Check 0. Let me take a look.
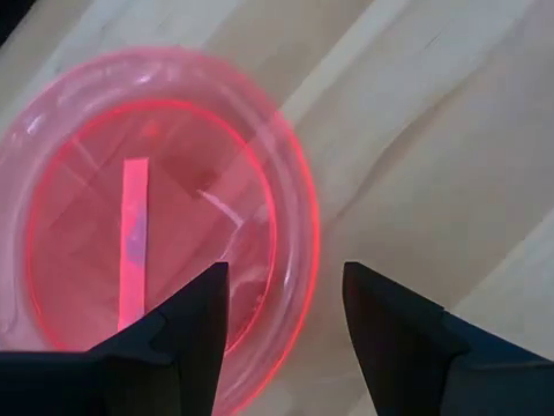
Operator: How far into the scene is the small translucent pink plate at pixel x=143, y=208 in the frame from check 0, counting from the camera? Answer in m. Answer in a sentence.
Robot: The camera is 0.161 m from the small translucent pink plate at pixel x=143, y=208 in the frame from check 0.
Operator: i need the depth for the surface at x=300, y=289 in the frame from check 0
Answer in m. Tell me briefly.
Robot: 0.144 m or so.
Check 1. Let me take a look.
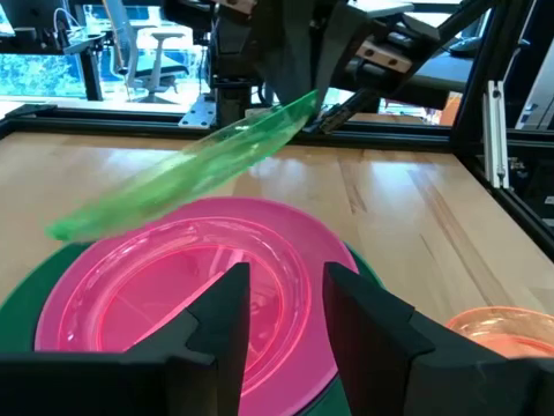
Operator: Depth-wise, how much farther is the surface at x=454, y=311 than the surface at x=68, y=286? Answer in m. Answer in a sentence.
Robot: I'd say 0.087 m.
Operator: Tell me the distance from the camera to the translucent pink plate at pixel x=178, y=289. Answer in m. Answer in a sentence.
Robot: That's 0.258 m.
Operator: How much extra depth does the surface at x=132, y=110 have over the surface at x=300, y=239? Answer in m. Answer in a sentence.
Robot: The surface at x=132, y=110 sits 0.374 m further back.
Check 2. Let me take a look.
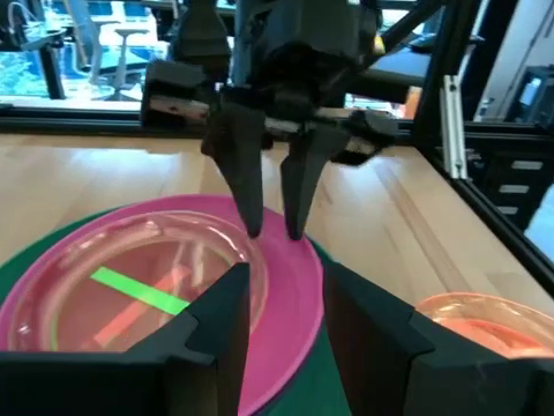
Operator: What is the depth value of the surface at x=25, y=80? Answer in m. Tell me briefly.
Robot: Around 2.720 m.
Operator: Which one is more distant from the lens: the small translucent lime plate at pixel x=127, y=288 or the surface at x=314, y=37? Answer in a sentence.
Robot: The small translucent lime plate at pixel x=127, y=288 is deeper.
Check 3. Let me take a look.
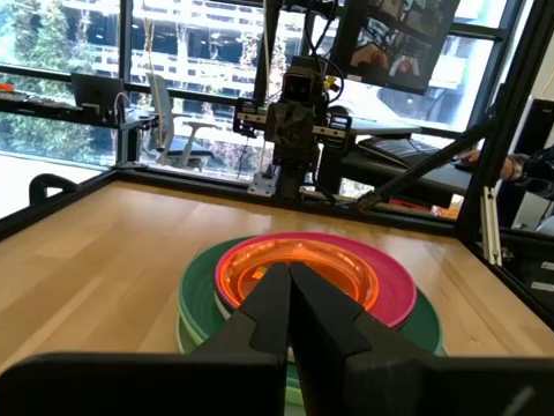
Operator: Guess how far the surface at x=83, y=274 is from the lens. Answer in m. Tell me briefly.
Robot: Approximately 0.427 m.
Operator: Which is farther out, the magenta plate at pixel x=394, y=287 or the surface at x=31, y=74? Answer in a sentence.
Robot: The surface at x=31, y=74 is the farther one.
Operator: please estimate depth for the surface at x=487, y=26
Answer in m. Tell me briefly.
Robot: Looks like 3.058 m.
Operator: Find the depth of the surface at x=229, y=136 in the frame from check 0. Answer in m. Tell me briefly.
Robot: Roughly 0.157 m.
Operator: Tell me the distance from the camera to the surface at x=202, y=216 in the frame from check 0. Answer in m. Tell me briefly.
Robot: About 0.155 m.
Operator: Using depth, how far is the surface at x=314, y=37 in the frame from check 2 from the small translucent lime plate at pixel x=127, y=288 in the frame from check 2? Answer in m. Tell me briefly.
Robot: approx 0.195 m
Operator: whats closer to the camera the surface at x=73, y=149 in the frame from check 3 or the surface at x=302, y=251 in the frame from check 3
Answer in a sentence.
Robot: The surface at x=302, y=251 in the frame from check 3 is closest.
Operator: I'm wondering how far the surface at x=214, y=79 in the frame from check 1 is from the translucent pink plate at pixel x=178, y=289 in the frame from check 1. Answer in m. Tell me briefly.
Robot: Around 0.374 m, point to point.
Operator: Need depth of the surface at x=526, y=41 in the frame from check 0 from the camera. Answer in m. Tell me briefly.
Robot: Around 0.139 m.
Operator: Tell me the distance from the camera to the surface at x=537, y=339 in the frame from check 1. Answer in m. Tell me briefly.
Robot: 0.301 m or so.
